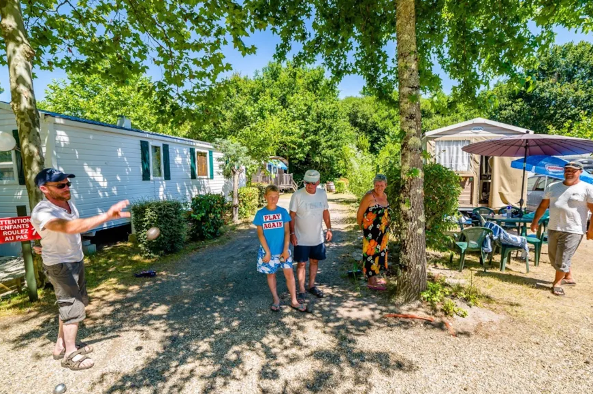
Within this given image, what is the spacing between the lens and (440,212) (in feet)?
17.1

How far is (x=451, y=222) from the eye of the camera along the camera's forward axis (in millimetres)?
5366

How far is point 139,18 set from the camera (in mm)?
6064

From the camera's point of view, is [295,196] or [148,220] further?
[148,220]

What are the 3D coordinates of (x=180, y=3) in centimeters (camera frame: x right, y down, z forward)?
(-212, -355, 552)

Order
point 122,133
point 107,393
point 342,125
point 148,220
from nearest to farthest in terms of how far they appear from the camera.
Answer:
1. point 107,393
2. point 148,220
3. point 122,133
4. point 342,125

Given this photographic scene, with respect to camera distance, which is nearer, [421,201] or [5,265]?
[421,201]

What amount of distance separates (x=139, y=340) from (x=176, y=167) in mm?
9485

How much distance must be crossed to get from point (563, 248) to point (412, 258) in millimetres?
2391

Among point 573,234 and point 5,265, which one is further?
point 5,265

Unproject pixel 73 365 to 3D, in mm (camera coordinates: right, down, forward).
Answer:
(-2212, 1673, 2986)

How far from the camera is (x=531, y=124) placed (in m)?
25.4

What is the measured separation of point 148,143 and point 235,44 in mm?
6398

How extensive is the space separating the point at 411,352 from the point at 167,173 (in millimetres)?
10737

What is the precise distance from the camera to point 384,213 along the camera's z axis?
14.6 feet

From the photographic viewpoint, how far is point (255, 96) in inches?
1181

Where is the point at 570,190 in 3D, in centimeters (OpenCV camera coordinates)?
(403, -9, 413)

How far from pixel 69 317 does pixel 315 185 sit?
3.07 m

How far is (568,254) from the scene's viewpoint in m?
4.15

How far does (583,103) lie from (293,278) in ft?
101

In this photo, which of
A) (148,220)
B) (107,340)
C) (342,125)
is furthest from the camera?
(342,125)

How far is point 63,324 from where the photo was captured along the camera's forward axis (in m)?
3.11

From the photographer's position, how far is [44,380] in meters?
2.87
